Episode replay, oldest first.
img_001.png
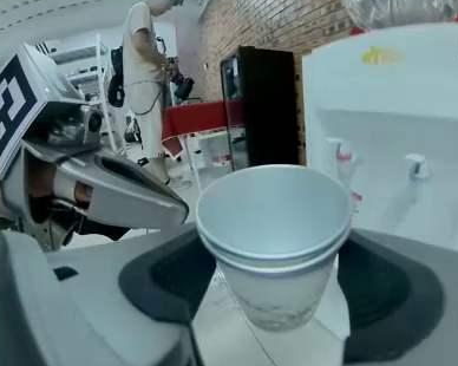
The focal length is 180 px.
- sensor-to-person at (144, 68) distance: 110.2 cm.
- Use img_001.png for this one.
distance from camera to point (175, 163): 244.5 cm.
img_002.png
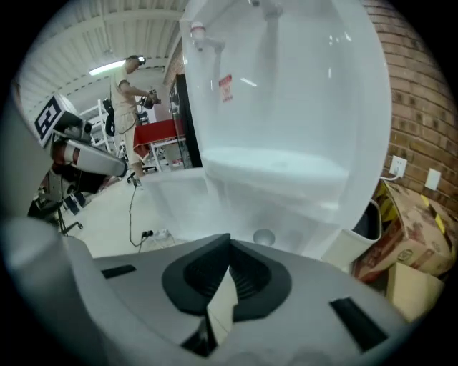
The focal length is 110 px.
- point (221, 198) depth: 30.9 cm.
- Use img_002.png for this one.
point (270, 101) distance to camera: 10.8 cm.
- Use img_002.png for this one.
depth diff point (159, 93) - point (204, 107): 218.4 cm.
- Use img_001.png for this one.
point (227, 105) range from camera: 115.5 cm.
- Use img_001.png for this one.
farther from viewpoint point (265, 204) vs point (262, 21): Point (262, 21).
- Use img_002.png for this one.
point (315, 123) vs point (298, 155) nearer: Point (315, 123).
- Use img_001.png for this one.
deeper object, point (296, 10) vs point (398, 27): Point (296, 10).
